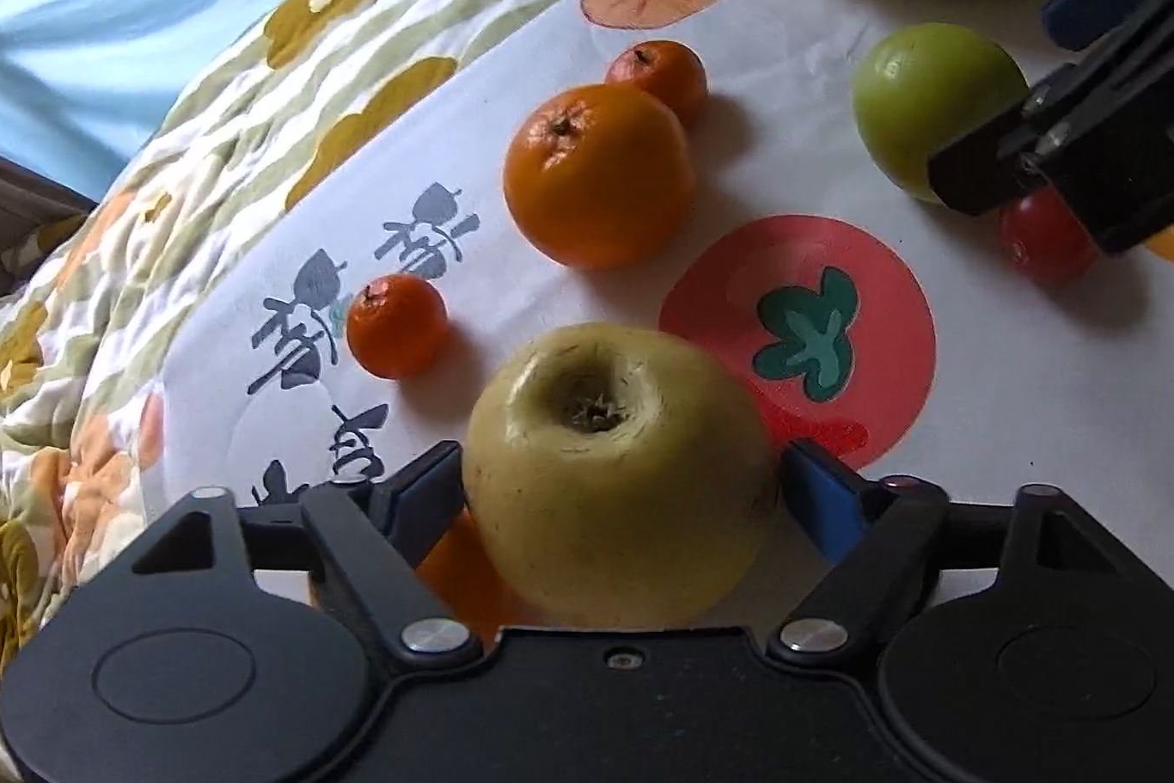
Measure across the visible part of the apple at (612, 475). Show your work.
Physical span ≈ 6.3 cm
Endpoints: (463, 475), (775, 475)
Span in pixels = 775 − 463 = 312 px
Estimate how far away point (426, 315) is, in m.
0.212
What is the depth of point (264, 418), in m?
0.240
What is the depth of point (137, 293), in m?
0.734
